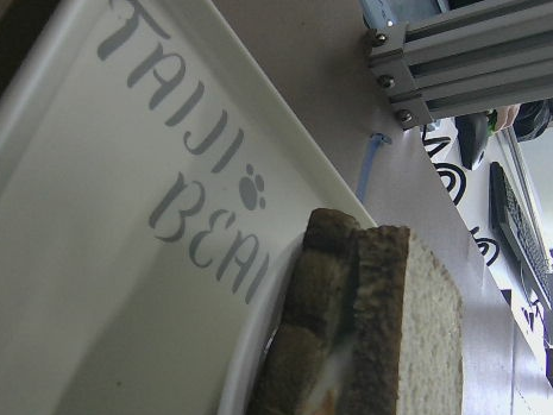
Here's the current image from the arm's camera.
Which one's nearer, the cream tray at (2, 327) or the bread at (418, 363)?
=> That's the cream tray.
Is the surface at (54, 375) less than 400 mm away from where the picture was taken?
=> yes
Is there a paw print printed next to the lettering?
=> Yes, a grey paw print is printed next to the lettering.
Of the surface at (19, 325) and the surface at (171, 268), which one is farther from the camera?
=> The surface at (171, 268) sits farther back.
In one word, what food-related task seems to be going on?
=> Serving
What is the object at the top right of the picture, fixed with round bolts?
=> A grooved metal bar
